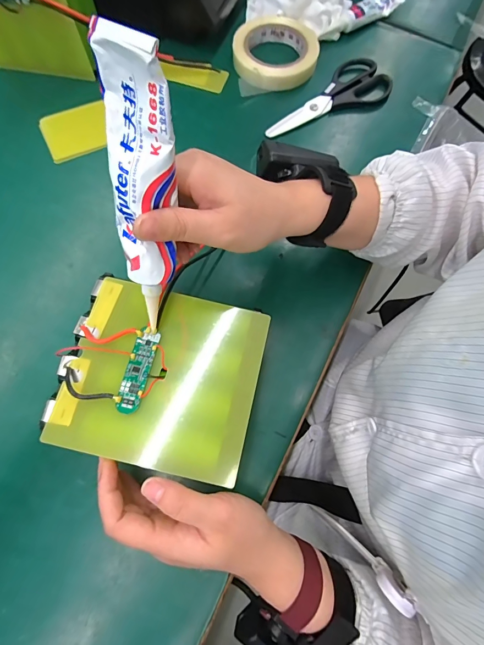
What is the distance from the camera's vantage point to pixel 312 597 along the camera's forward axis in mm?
255

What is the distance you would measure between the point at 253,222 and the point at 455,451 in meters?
0.196

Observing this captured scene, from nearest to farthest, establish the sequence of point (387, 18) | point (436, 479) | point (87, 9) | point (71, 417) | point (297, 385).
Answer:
1. point (436, 479)
2. point (71, 417)
3. point (297, 385)
4. point (87, 9)
5. point (387, 18)

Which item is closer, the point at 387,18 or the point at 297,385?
the point at 297,385

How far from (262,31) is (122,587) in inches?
25.99

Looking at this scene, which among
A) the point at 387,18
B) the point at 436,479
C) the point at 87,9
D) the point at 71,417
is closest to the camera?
the point at 436,479

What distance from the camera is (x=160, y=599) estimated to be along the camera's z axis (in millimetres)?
284

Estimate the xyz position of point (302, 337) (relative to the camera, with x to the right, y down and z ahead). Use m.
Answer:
(0.062, 0.015, 0.355)

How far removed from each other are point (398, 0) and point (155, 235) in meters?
0.594

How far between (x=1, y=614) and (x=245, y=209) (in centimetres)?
36.5

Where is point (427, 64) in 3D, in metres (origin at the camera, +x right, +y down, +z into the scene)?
(0.261, -0.364, 0.490)

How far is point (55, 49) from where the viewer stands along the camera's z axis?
42.2 centimetres

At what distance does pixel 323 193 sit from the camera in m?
0.261

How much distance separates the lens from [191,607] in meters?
0.283

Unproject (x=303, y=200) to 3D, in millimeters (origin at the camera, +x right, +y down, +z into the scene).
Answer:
(45, -89, 253)

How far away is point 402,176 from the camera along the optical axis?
29.5 cm

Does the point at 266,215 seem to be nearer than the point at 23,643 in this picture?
Yes

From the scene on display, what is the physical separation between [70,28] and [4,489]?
1.597ft

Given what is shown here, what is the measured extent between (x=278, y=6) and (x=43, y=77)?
0.337 meters

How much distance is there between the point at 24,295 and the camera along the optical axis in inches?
14.07

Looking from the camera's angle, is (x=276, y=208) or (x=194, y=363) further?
(x=194, y=363)

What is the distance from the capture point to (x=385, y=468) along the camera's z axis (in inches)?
10.17

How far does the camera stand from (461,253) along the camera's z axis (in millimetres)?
325
